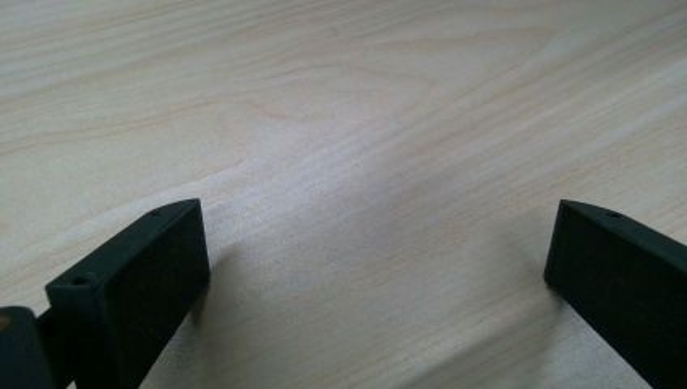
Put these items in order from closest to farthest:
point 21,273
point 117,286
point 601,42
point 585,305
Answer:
1. point 117,286
2. point 585,305
3. point 21,273
4. point 601,42

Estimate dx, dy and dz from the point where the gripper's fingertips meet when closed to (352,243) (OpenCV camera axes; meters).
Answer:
(-0.006, 0.012, 0.026)

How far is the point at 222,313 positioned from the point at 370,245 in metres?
0.060

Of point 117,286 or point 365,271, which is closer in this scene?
point 117,286

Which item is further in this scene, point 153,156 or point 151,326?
point 153,156

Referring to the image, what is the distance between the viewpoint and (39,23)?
20.3cm

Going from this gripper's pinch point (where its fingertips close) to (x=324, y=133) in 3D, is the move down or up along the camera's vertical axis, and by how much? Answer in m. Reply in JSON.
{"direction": "up", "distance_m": 0.036}

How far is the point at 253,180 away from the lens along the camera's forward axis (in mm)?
153

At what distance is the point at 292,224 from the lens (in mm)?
144

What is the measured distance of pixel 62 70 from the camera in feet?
0.606

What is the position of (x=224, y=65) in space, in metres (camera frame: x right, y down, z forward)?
(-0.063, -0.068, 0.184)

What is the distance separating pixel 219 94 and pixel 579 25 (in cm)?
20.4

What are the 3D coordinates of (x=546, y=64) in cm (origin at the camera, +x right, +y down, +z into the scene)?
(10.7, -6.9, 18.5)

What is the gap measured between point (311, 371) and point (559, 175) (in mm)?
131

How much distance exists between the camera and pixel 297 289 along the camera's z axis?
0.131 m

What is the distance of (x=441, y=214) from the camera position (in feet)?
0.475

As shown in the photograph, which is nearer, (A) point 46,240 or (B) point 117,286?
(B) point 117,286

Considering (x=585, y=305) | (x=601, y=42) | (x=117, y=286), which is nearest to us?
(x=117, y=286)

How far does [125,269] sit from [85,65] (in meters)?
0.177

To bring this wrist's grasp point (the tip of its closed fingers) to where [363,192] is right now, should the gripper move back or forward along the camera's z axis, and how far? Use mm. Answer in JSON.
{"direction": "forward", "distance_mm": 36}

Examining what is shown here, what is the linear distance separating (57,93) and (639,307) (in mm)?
244

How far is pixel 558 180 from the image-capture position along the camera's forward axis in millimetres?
152

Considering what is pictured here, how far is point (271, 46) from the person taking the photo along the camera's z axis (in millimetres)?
191

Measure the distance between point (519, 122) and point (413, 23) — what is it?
0.271 feet

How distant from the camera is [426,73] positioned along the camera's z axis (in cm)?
18.1

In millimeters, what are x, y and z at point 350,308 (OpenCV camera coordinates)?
(3, 41, 128)

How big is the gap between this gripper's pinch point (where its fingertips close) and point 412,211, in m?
0.037
